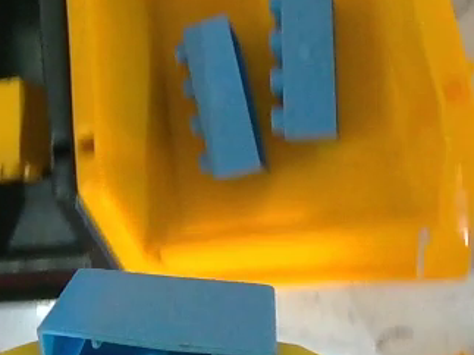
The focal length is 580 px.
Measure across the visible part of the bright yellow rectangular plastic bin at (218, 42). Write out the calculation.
Real size ≈ 12.0 cm
Opposite edges: (71, 52), (456, 28)
Size in pixels = √((456 − 71)² + (52 − 28)²) = 386 px
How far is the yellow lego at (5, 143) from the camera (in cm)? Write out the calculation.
Real size ≈ 4.6 cm
Opposite edges: (5, 79), (5, 181)
Size in pixels = 181 − 79 = 102 px
Depth = focal length × real size / size in pixels = 580 × 4.6 / 102 = 26.2 cm
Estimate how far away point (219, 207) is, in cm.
25.3
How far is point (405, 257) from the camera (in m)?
0.197
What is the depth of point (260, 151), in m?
0.227
